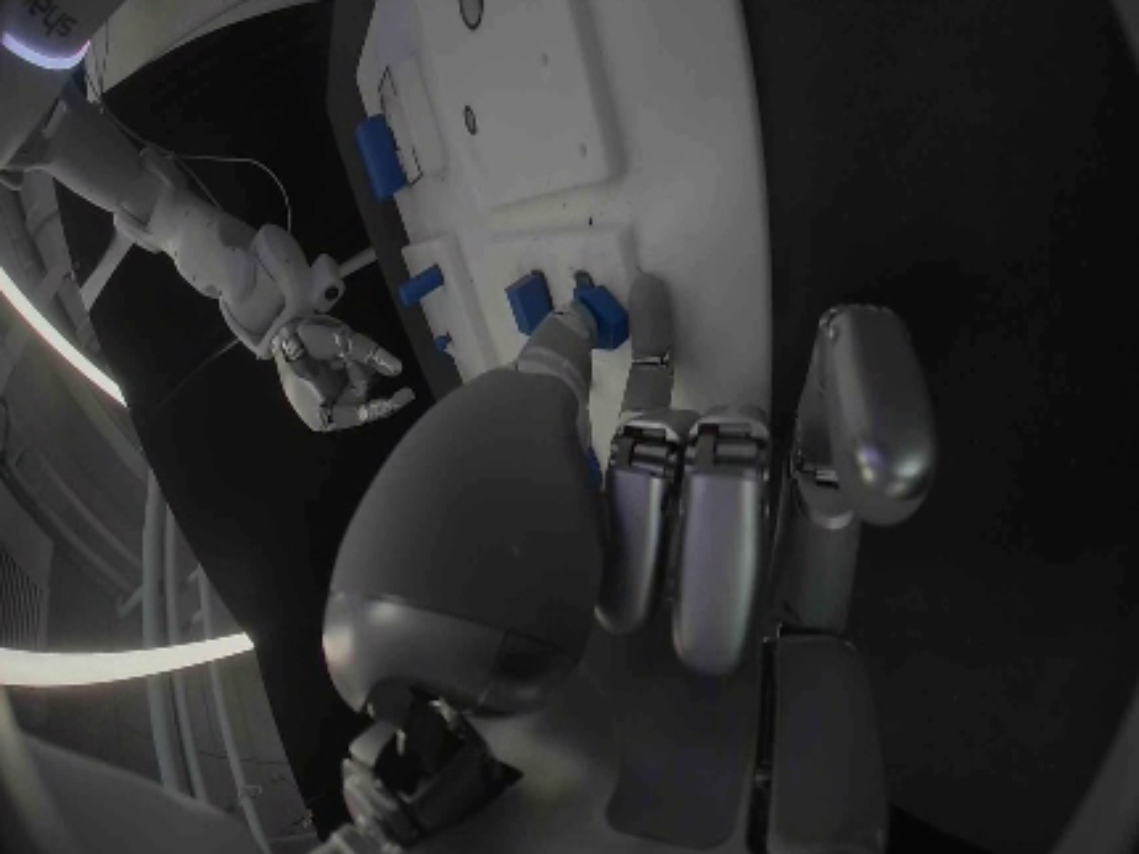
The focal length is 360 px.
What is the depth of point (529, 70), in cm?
11.9
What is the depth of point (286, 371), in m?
0.318
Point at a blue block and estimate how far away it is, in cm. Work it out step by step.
Position in the image: (376, 141)
Opposite edges: (369, 120), (392, 193)
Span in the image = sqrt((392 - 369)**2 + (193 - 120)**2) = 77 px
Actual span ~ 5.9 cm
Distance = focal length * actual span / span in the image = 360 * 5.9 / 77 = 27.6 cm
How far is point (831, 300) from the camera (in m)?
0.090
